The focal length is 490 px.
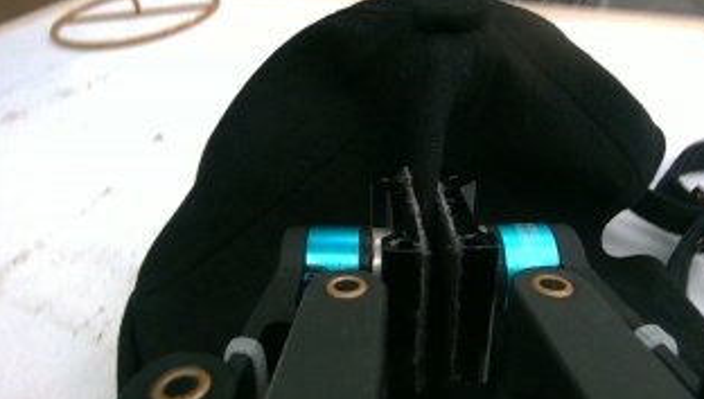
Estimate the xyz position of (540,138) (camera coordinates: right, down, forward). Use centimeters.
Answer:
(5.8, -1.9, 15.0)

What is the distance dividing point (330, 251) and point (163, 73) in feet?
1.08

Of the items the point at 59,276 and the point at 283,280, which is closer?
the point at 283,280

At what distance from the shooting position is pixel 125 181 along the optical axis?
0.877 ft

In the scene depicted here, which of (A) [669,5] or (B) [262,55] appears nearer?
(B) [262,55]

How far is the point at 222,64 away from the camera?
14.44 inches

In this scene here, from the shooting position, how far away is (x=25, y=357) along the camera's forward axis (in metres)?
0.19

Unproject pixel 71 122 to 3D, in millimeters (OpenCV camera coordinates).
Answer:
(-185, -51, 326)

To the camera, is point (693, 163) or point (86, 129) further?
point (86, 129)

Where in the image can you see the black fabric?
[429,246]

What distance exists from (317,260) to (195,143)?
0.22m

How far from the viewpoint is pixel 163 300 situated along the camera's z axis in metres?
0.16

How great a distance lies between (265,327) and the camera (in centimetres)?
7.2

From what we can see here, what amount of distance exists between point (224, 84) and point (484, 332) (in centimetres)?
29.7

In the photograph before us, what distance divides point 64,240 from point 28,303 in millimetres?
37

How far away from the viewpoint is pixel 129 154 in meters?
0.29

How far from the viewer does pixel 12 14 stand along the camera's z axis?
1.68m

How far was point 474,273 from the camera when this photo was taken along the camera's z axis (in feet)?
0.27
